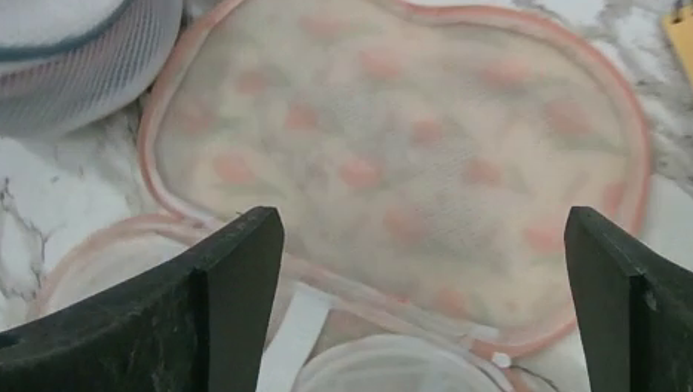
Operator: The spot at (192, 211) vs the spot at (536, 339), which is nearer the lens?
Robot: the spot at (536, 339)
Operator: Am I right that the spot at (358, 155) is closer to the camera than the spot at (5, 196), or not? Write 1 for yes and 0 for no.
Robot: 1
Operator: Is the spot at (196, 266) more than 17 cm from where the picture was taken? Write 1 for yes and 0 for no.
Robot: 0
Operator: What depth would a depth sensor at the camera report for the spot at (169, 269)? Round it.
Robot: approx. 11 cm
